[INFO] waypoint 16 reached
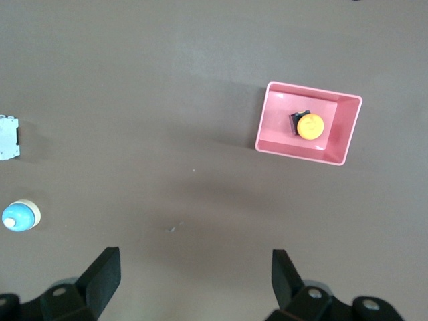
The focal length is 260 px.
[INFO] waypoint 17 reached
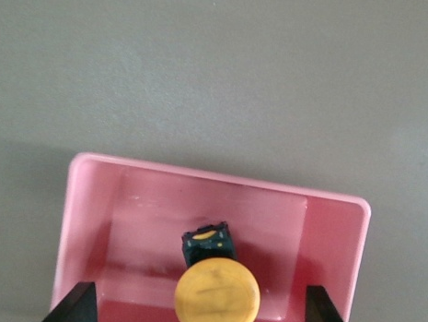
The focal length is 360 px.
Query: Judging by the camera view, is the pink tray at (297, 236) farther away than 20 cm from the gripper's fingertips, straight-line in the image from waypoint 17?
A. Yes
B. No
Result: B
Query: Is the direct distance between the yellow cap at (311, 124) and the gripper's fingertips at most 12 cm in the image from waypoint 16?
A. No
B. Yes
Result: A
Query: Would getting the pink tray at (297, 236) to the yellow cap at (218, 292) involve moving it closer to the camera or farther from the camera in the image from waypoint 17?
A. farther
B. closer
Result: B
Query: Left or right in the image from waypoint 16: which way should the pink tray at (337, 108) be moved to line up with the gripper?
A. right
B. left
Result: B
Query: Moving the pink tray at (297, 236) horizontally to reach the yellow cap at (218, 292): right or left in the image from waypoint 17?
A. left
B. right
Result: A
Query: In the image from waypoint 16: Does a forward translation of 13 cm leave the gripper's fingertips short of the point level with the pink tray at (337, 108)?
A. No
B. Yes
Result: B
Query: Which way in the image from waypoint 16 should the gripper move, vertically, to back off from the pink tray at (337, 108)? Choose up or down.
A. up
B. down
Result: B
